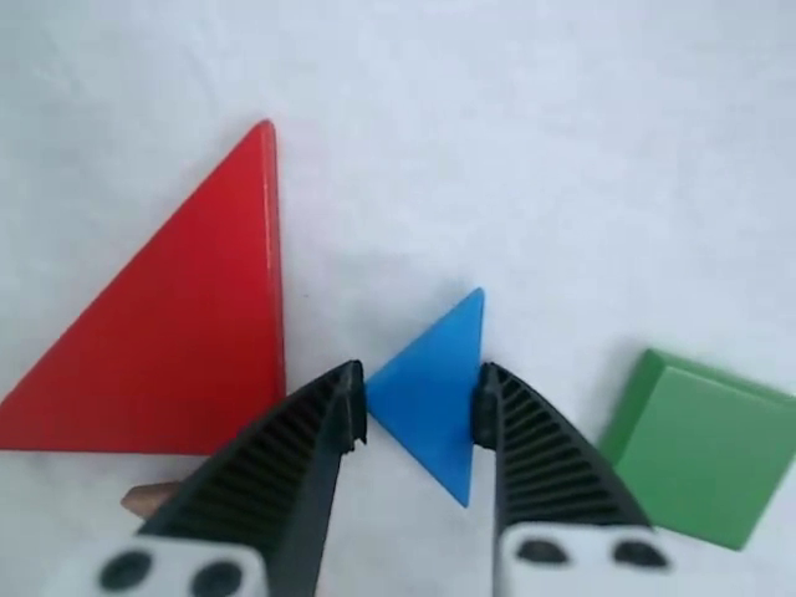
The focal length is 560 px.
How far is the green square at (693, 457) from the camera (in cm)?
12.5
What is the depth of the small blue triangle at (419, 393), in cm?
11.2
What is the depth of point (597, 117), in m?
0.110
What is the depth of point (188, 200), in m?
0.112
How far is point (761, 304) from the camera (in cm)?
11.8
